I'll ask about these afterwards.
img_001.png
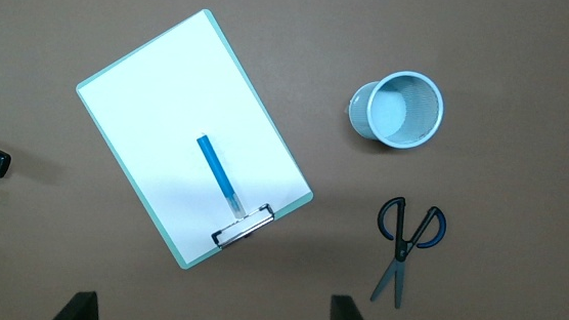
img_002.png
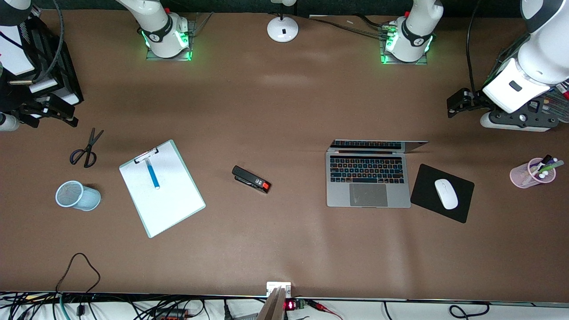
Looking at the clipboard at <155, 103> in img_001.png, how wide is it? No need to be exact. about 22 cm
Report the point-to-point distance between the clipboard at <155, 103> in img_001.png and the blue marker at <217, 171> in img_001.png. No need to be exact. about 13 cm
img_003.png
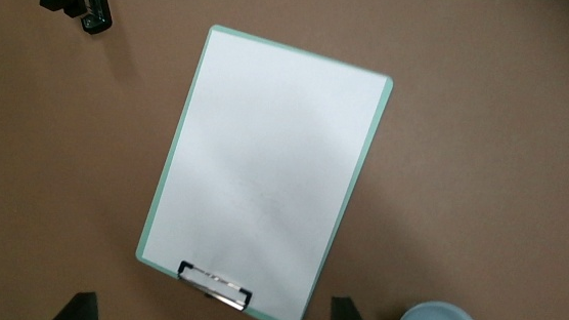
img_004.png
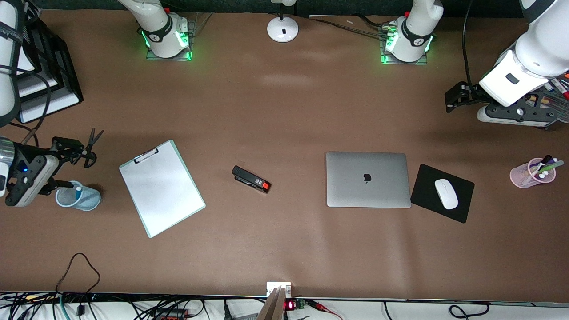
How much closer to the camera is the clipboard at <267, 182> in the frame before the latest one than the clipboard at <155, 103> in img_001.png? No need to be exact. 10 cm
